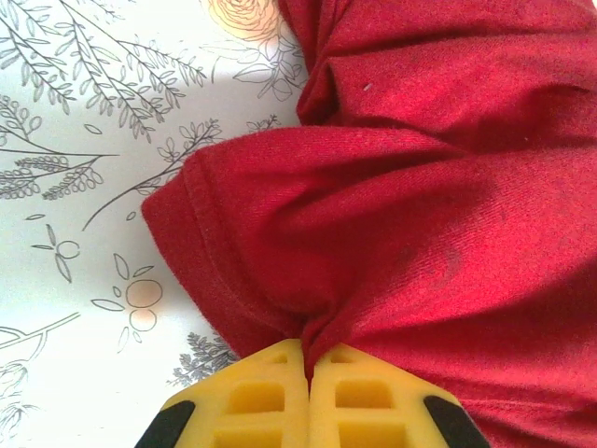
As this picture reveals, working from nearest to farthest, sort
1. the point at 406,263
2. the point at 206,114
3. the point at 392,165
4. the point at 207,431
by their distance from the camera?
the point at 207,431 → the point at 406,263 → the point at 392,165 → the point at 206,114

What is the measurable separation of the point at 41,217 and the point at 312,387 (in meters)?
0.113

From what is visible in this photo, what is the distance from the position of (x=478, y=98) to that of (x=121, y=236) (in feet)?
0.470

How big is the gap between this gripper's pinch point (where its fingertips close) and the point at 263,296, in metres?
0.021

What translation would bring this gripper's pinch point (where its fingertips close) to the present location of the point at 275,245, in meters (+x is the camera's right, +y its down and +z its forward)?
(-0.009, -0.029, 0.011)

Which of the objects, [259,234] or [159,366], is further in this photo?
[159,366]

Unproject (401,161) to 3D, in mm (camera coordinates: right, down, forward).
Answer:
(33, -21, 120)

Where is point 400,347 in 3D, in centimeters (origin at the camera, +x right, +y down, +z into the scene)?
(2.8, 3.5, 10.3)

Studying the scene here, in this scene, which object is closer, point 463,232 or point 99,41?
point 463,232

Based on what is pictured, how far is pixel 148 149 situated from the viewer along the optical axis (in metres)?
0.138

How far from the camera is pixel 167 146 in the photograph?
0.463 ft

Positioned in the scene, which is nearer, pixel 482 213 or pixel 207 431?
pixel 207 431

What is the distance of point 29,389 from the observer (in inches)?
4.84

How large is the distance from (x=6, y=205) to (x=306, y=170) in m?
0.101

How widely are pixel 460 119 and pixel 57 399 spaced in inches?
6.96

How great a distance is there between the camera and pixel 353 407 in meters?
0.072

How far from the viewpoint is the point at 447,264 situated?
3.83 inches

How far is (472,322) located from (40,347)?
14.6 cm

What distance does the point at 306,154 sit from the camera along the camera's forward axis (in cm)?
11.0

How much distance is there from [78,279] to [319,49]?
12.7 cm

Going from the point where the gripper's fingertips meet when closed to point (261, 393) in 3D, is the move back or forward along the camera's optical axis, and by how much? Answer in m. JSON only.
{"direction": "back", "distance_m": 0.022}

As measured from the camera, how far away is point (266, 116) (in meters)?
0.157

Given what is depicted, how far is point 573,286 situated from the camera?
12.5 cm

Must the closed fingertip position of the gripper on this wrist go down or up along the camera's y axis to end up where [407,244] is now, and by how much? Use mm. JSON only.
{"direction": "up", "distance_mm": 29}

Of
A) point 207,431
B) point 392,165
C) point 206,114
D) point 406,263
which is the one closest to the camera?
point 207,431

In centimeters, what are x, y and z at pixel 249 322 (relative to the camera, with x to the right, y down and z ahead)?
(-1.6, 3.0, 11.2)

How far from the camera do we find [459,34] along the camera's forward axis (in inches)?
5.55
